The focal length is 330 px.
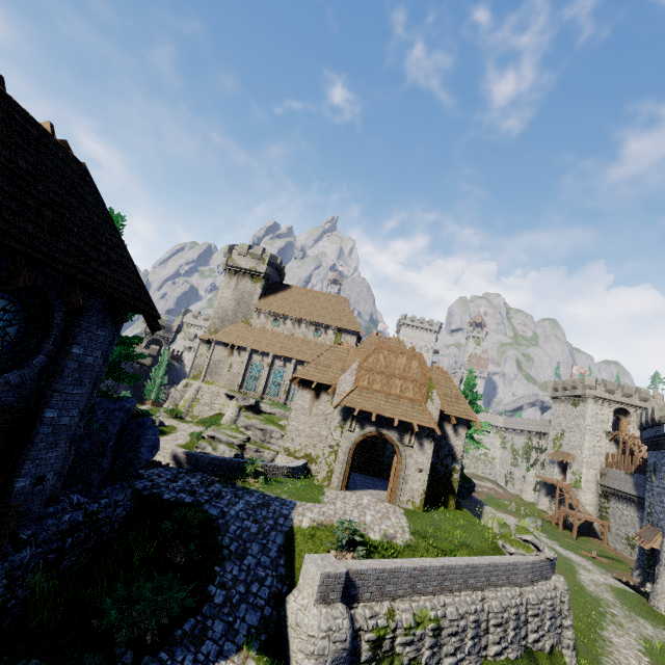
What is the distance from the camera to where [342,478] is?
19297 mm

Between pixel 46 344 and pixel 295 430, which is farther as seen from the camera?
pixel 295 430

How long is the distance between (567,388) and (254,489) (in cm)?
6122

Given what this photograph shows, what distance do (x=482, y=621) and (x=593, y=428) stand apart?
5269cm

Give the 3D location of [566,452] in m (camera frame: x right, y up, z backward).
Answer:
(38.93, -19.94, -55.25)

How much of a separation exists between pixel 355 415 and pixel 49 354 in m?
14.8

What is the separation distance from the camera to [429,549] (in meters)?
14.5

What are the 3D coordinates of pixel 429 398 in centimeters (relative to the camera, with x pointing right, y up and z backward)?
(594, -403, -2031)

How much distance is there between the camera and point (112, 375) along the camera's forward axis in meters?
11.7

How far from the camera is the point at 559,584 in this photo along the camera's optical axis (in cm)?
1672

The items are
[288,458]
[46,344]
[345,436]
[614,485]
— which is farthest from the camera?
[614,485]

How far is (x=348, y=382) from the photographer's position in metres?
20.7

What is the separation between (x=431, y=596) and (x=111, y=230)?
16.0 meters

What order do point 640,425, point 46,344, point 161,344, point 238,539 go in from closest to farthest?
point 46,344 → point 238,539 → point 640,425 → point 161,344

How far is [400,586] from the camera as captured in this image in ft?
37.4

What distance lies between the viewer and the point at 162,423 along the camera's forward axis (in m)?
31.5

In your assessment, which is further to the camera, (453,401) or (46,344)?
(453,401)

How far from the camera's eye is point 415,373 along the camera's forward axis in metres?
20.8

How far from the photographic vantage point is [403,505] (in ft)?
62.7

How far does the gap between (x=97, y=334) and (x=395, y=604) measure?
12410 millimetres

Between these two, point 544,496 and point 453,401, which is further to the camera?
point 544,496

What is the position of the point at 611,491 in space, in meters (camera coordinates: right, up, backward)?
(39.25, -22.44, -46.78)

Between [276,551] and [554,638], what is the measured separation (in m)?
14.3
